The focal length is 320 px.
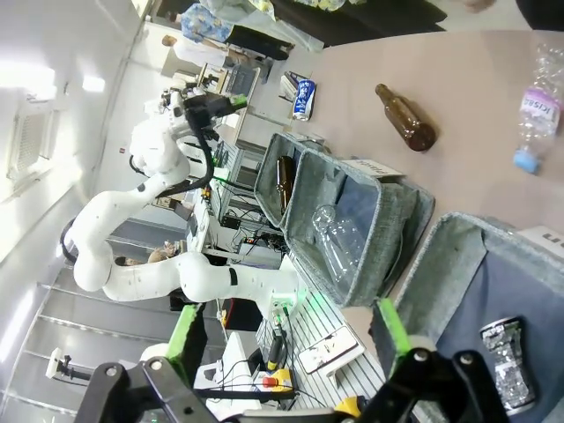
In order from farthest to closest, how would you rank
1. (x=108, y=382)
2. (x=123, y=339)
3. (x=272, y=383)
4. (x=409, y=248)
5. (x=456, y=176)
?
(x=123, y=339) > (x=272, y=383) > (x=409, y=248) > (x=456, y=176) > (x=108, y=382)

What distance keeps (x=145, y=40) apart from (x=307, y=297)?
16.129 ft

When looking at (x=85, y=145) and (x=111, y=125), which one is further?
(x=111, y=125)

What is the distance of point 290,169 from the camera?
3.030ft

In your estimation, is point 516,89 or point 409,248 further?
point 409,248

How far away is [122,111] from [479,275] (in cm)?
532.9

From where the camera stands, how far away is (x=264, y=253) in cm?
250.5

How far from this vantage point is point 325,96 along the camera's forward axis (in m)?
0.881

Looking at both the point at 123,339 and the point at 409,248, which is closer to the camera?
the point at 409,248

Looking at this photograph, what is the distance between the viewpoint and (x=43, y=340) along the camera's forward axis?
2407 mm

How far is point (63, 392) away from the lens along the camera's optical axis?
2051 millimetres

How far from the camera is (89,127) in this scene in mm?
3654

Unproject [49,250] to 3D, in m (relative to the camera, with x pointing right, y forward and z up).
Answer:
(-2.753, 3.060, -0.381)

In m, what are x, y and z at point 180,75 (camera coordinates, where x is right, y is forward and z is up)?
(-1.623, 4.560, 2.292)

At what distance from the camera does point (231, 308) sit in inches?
86.86

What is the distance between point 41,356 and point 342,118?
10.705 ft

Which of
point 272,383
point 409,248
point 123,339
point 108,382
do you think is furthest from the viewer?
point 123,339

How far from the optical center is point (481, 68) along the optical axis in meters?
0.396

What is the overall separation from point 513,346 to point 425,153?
346mm

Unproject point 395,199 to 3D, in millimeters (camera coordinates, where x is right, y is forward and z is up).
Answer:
(164, 438, 27)

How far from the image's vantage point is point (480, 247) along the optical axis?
358mm

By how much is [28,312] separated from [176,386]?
142.23 inches

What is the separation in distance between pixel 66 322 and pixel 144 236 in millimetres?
2582
